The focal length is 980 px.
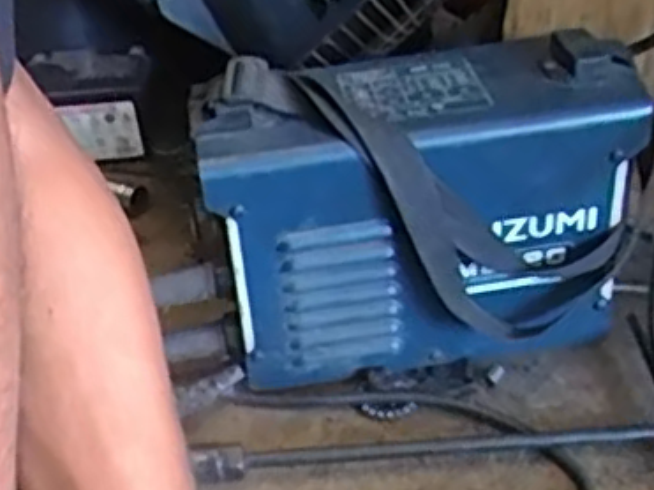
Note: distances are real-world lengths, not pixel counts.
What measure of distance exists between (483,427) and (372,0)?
0.931 ft

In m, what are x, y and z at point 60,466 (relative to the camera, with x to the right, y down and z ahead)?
(-0.087, 0.072, 0.316)

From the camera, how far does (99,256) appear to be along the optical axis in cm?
34.5

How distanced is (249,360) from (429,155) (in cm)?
18.0

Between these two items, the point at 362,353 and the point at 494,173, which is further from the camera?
the point at 362,353

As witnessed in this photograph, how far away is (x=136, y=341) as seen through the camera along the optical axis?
33.8cm

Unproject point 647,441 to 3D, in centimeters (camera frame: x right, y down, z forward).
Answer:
(18.4, 11.3, 56.8)

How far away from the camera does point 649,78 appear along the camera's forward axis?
0.632m

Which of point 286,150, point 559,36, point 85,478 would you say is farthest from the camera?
point 559,36

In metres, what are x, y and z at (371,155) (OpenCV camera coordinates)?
(0.025, -0.050, 0.559)

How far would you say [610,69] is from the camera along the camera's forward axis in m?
0.589

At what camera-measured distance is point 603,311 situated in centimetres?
64.2

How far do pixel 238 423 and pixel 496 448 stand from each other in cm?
16.1

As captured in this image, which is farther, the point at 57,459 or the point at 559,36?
the point at 559,36

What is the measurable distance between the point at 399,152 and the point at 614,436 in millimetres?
207

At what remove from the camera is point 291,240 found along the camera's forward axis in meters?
0.581

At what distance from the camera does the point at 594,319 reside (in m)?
0.646

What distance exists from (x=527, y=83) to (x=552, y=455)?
0.721ft

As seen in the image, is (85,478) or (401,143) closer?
(85,478)

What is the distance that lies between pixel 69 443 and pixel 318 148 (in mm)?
281

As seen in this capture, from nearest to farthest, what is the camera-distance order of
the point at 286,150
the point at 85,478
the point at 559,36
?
the point at 85,478 < the point at 286,150 < the point at 559,36

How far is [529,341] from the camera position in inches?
24.84

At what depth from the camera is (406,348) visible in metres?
0.638
